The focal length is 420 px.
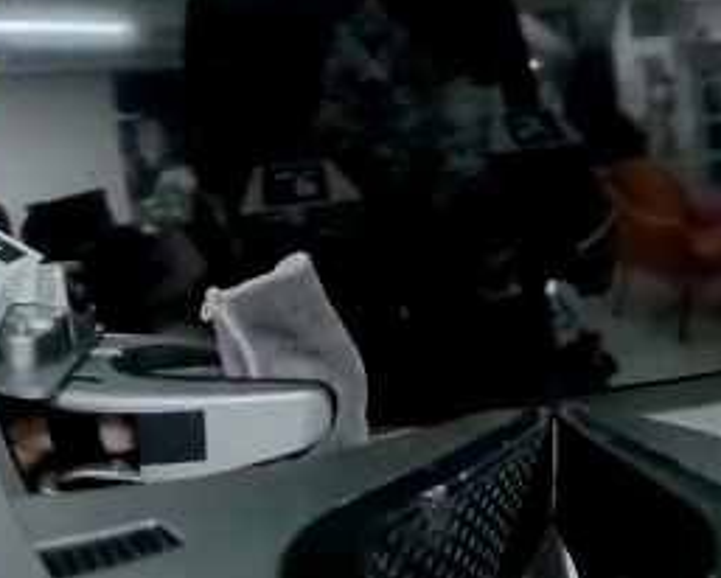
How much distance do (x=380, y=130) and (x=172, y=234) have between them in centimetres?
14.9

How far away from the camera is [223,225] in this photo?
262 mm

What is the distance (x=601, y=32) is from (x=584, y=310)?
0.14 m

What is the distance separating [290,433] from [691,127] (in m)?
0.23

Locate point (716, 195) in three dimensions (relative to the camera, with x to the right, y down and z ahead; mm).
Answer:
(171, -41, 153)

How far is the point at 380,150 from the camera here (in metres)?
0.22

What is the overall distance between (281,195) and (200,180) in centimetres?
5.6

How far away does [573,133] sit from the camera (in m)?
0.17

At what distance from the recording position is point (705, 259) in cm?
16.4

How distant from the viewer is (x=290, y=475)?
0.08 metres

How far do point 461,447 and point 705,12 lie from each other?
0.22 meters

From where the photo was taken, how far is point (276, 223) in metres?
0.25

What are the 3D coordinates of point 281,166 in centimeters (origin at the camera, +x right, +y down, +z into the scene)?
(-4.5, -6.4, 23.8)

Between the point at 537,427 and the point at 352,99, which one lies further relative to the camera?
the point at 352,99

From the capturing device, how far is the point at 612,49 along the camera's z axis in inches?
6.08

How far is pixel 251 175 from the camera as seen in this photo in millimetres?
247

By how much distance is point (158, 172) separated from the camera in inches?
10.69

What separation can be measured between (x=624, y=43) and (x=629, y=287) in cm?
12.7

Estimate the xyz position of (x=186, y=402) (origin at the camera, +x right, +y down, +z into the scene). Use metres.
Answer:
(-0.067, 0.043, 0.172)
